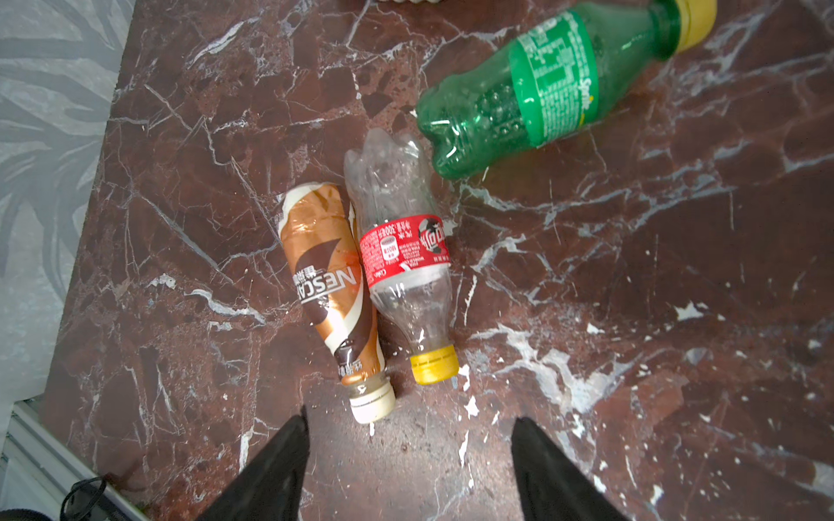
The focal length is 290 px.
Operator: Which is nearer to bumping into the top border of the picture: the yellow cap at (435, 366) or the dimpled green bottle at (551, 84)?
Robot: The dimpled green bottle.
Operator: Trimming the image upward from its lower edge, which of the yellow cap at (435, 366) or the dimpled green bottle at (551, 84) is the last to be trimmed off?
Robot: The dimpled green bottle.
